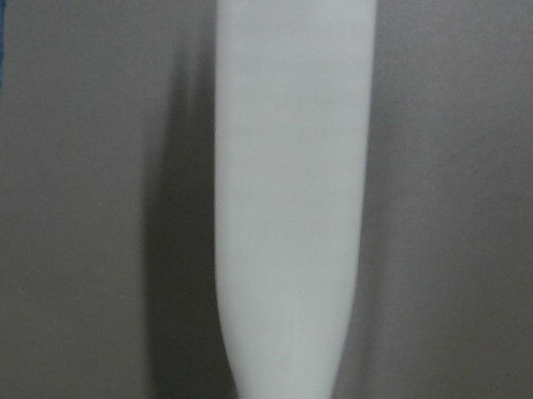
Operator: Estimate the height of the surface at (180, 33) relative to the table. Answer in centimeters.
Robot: Approximately 0.0 centimeters
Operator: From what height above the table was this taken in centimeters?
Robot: Approximately 23.1 centimeters
